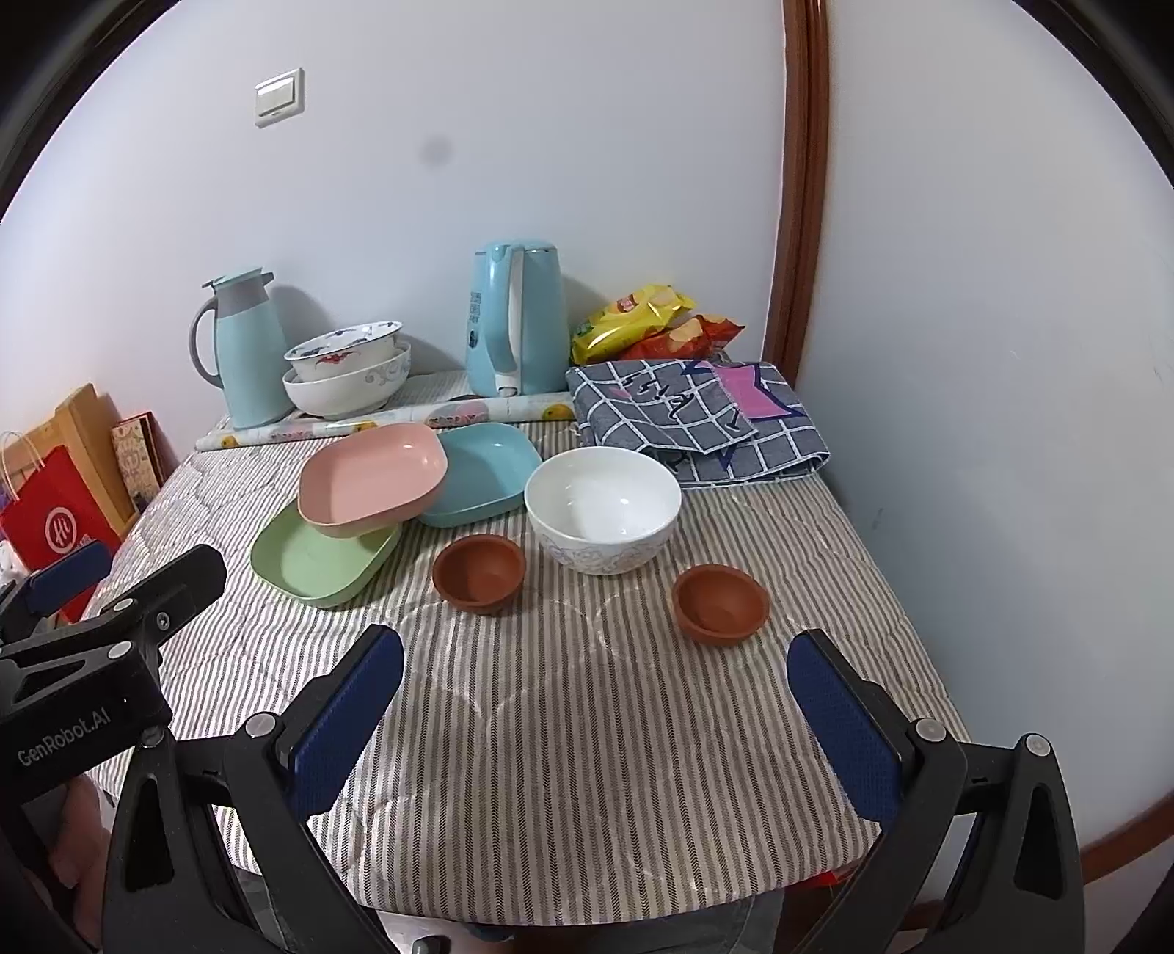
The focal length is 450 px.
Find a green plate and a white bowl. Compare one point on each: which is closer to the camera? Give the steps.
Green plate: at (315, 568), depth ≈ 35.2 cm
White bowl: at (601, 508), depth ≈ 39.9 cm
Compare the depths: 35.2 < 39.9
Closer to the camera: green plate
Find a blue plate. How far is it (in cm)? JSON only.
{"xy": [491, 459], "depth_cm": 47.7}
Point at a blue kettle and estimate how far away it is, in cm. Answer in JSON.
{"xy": [519, 336], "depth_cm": 52.0}
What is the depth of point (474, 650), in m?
0.303
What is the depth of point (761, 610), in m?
0.303
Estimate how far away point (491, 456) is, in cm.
47.8
